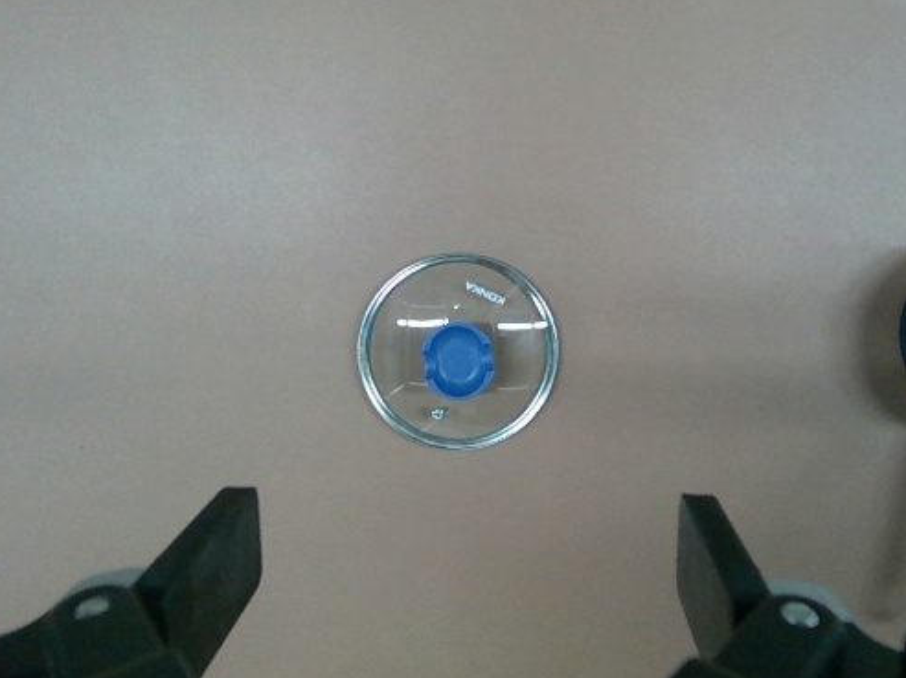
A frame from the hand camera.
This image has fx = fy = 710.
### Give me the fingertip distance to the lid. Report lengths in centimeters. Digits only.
40.6

